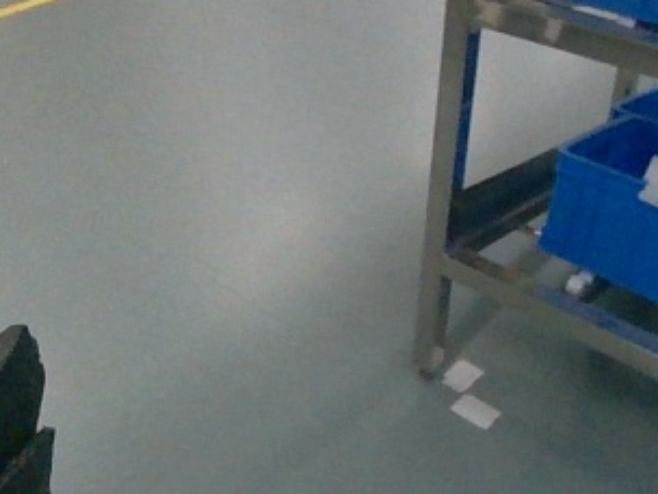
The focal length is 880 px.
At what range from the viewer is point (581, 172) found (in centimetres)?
125.2

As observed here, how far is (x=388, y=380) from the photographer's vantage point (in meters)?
1.500

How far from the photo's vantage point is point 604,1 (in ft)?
3.402

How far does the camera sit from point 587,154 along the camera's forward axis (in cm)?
136.2

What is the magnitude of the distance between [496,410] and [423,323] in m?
0.184

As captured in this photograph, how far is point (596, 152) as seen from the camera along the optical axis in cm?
138.6

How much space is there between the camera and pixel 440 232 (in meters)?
1.309

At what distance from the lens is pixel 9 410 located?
91 mm

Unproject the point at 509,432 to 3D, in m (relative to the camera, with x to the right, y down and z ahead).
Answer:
(0.284, 0.289, 1.412)

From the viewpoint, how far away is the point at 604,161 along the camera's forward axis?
55.88 inches

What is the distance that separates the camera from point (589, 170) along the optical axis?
124.3cm

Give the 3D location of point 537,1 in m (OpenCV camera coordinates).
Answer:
(0.267, -0.315, 1.094)

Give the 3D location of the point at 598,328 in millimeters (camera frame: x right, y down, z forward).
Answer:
(368, 110, 1213)
